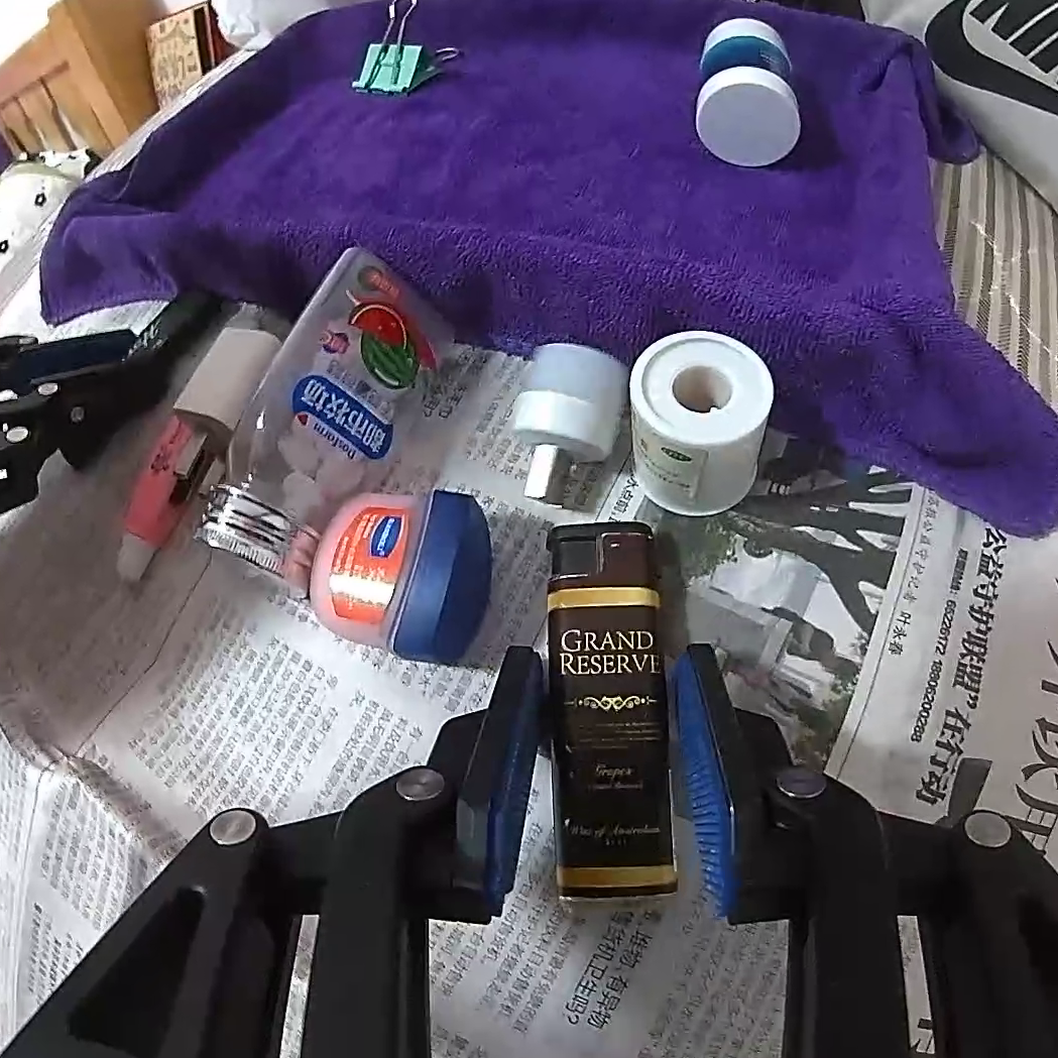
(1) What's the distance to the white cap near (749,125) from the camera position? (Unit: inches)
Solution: around 6.9 in
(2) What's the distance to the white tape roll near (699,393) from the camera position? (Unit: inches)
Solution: around 4.9 in
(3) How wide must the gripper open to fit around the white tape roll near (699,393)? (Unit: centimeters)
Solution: around 2.6 cm
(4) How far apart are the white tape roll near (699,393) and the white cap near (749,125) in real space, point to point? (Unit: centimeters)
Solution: around 12.0 cm
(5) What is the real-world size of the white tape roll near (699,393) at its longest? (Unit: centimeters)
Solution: around 3.9 cm
